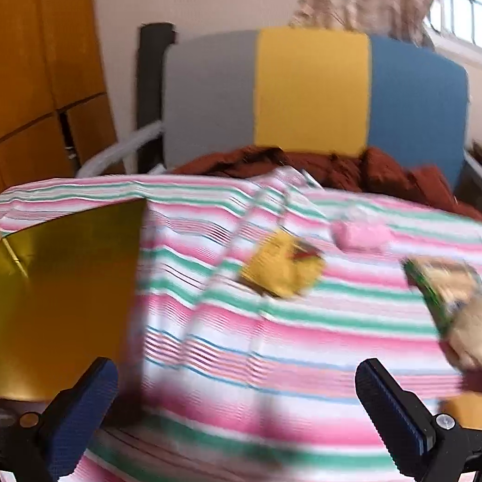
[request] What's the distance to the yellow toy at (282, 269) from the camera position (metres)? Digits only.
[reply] 0.261
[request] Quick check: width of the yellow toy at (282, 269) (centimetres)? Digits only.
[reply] 6.7
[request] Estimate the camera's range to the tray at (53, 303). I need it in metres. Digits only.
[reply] 0.297
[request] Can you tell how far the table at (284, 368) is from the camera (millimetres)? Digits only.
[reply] 228
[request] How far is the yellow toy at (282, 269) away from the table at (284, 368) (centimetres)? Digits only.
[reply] 9.0
